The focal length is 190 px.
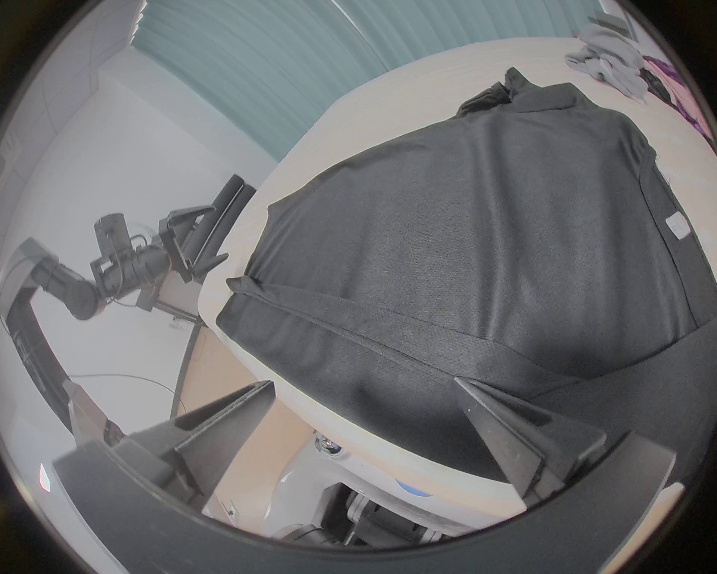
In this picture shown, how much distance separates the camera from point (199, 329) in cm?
181.3

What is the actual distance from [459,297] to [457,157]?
0.488 ft

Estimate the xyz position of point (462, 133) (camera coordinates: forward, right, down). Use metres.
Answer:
(0.166, 0.119, -0.173)

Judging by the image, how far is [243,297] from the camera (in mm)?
293

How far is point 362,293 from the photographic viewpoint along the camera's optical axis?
0.16 metres

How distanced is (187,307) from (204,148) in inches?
67.12

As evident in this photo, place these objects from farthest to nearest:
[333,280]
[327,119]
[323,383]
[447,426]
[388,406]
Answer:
[327,119] > [333,280] > [323,383] > [388,406] > [447,426]

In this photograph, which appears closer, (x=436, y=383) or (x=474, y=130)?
(x=436, y=383)

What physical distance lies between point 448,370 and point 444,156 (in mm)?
202

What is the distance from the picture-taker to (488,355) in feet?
0.29

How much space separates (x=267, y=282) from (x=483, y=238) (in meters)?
0.27

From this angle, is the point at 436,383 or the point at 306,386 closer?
the point at 436,383

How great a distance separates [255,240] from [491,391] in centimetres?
45.8

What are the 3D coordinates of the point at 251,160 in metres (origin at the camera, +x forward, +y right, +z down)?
(1.804, -1.216, -1.449)

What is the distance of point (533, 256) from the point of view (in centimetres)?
9.4

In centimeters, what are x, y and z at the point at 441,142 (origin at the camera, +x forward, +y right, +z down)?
(18.0, 9.7, -16.6)

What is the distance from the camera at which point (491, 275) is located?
107 mm

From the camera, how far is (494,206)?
0.396ft

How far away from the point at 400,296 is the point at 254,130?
8.489 ft

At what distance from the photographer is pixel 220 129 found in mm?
1415

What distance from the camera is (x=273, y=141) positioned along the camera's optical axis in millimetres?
1784

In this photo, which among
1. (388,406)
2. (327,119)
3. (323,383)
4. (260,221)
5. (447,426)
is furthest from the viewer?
(327,119)

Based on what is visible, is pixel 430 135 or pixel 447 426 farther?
pixel 430 135
